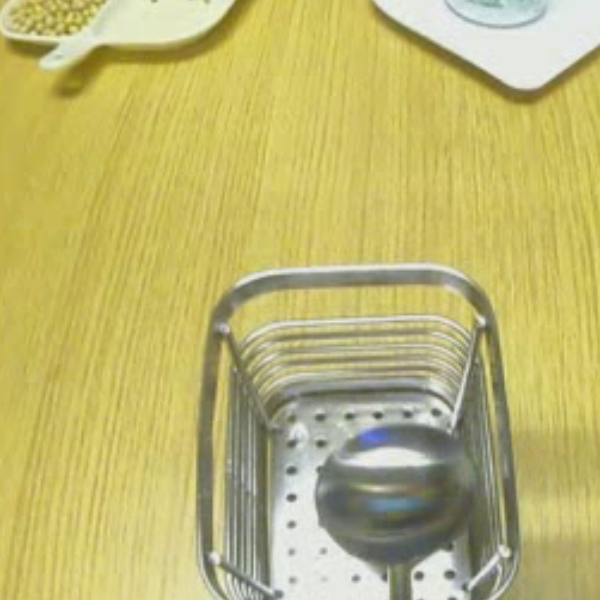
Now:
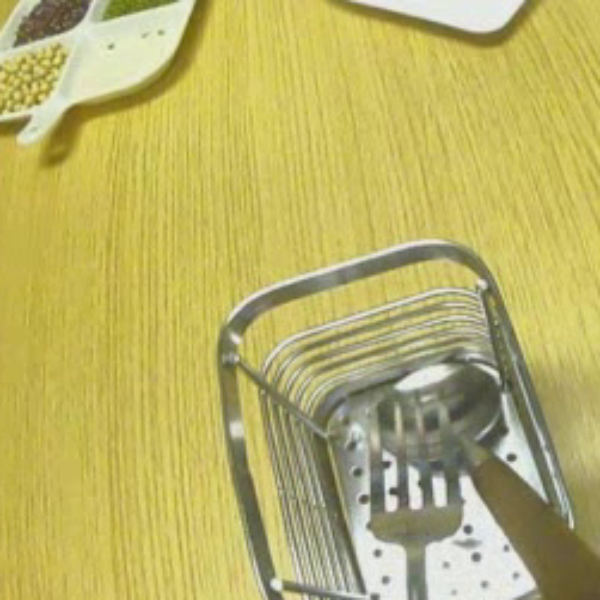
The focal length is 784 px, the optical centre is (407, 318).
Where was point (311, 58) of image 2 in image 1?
[346, 65]
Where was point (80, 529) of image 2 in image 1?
out of view
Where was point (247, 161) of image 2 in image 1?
[258, 148]
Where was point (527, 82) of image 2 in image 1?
[544, 146]
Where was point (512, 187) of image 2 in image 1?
[506, 240]
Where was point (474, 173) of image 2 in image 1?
[474, 217]
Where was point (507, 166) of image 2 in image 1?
[507, 219]
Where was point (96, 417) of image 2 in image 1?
[36, 357]
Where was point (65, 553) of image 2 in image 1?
out of view
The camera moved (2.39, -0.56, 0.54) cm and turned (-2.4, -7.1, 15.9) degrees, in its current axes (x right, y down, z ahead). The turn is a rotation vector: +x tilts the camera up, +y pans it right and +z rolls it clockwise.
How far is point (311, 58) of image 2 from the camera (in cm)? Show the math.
Same point in image 1: (346, 65)
Lens distortion: too large to triangulate
Depth by eye: about 38.0 cm
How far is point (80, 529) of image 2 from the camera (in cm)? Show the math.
Same point in image 1: out of view, so can't triangulate
Depth by eye: about 27.4 cm
